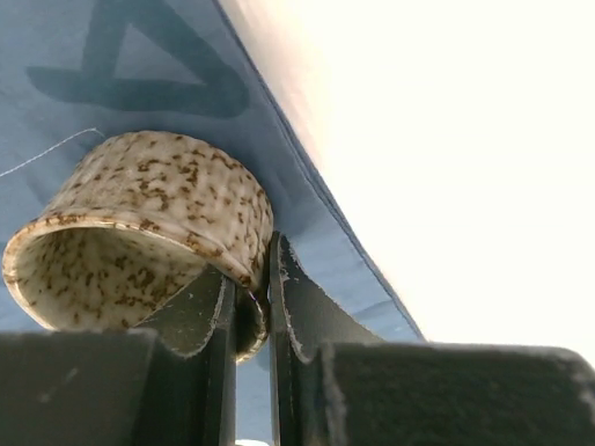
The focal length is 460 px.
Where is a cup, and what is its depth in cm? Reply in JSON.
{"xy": [158, 205], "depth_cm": 10.5}
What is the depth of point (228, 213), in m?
0.12
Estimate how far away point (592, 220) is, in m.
0.14
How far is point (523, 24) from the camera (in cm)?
10.6
